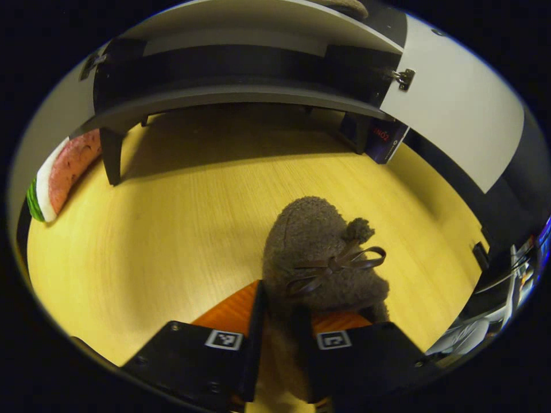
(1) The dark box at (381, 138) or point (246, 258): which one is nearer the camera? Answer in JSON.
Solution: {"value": "point (246, 258)"}
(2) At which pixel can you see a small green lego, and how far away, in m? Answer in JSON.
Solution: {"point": null, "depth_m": null}
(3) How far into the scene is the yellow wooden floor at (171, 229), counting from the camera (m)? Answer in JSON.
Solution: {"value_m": 0.185}
